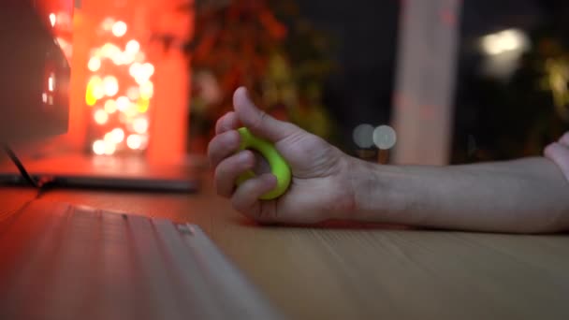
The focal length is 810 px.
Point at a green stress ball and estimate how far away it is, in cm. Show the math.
Position in the image: (270, 158)
Endpoints: (243, 127), (284, 193)
Size in pixels = sqrt((284 - 243)^2 + (193 - 127)^2) = 78 px
True size ≈ 5.8 cm
Depth = focal length * true size / size in pixels = 810 * 5.8 / 78 = 60.2 cm
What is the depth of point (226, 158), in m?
0.596
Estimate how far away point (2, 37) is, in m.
0.484
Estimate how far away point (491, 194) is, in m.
0.642
